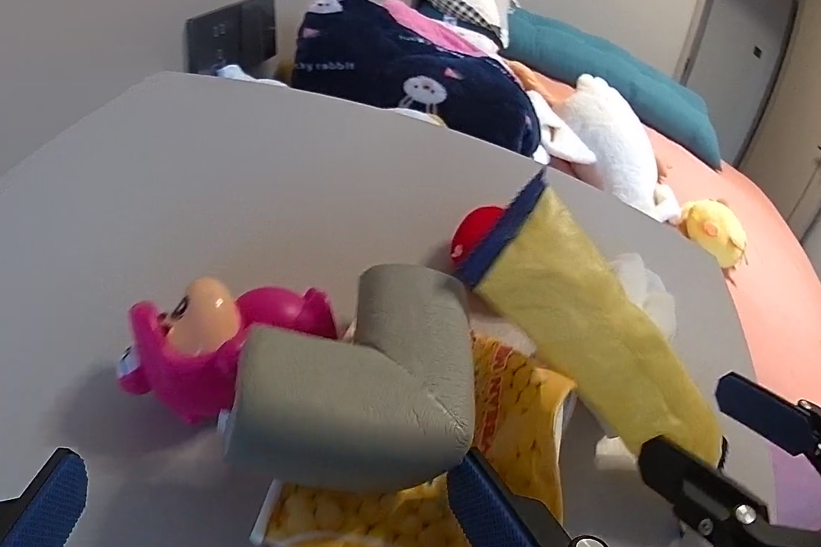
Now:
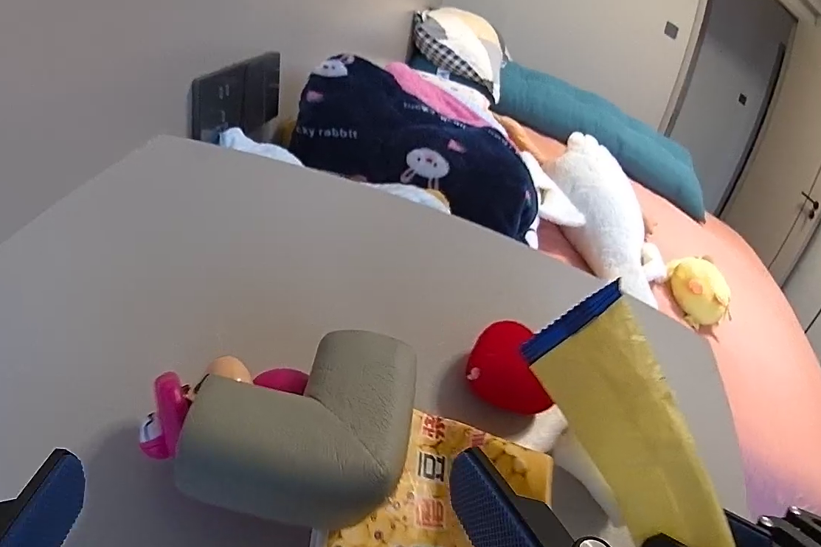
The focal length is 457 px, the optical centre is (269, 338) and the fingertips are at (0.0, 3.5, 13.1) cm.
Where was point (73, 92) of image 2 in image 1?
[70, 33]
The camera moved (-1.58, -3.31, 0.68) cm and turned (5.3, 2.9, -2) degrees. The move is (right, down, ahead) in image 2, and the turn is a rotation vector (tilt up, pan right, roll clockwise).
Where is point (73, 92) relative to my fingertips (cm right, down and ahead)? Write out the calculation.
Same point in image 1: (70, 33)
Lens distortion: too large to triangulate
Estimated depth ≈ 24.4 cm
Right of the camera ≈ -12.7 cm
Down from the camera ≈ -15.9 cm
Offset = (right, down, depth) − fingertips = (-12.7, -15.9, 24.4) − (0.0, 3.5, 13.1) = (-12.7, -19.4, 11.3) cm
Between the fingers? no
